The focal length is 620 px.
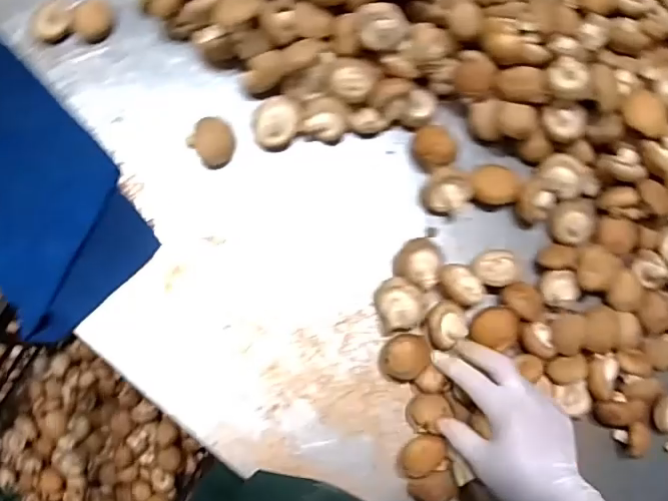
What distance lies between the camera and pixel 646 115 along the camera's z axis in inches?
19.92

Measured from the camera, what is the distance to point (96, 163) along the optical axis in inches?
19.96

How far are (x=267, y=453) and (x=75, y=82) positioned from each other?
37.7 cm

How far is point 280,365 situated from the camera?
51.0 centimetres

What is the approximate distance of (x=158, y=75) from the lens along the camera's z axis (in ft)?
1.740

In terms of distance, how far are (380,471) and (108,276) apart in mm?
289

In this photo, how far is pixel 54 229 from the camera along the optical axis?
1.620 feet

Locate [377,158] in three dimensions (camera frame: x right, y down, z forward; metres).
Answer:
(0.039, -0.085, 0.559)

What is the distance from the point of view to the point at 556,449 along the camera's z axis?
1.389ft

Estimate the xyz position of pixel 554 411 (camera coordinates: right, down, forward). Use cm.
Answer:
(17.0, 12.1, 44.0)

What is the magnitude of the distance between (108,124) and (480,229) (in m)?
0.348

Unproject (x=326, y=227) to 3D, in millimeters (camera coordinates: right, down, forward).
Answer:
(-7, -20, 539)

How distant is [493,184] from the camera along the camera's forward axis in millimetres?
533

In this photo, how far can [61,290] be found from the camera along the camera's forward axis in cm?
49.0

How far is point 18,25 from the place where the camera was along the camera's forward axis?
519 mm
